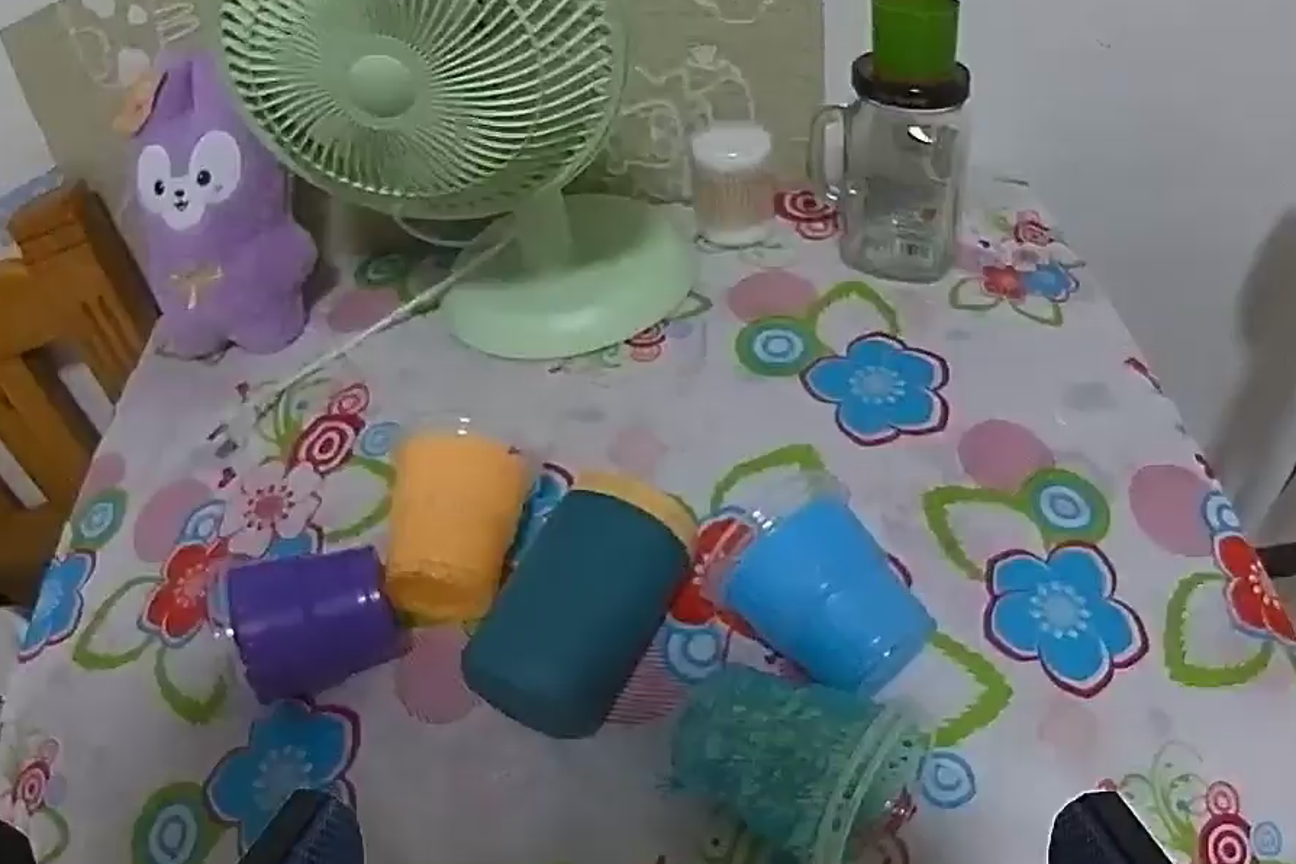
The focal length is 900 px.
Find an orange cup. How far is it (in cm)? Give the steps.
Pixel: (453, 524)
Edges: (442, 626), (467, 432)
Span in pixels = sqrt((467 - 442)**2 + (626 - 432)**2) = 196 px
Actual span ~ 9.3 cm
Distance = focal length * actual span / span in pixels = 900 * 9.3 / 196 = 42.7 cm
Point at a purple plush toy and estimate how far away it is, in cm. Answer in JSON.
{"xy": [210, 202], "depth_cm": 49.8}
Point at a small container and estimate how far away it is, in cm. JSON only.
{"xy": [729, 183], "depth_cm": 56.0}
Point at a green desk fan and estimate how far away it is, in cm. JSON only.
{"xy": [435, 64], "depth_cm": 34.1}
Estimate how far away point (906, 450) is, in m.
0.470
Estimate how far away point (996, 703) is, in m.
0.374
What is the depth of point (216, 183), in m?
0.494
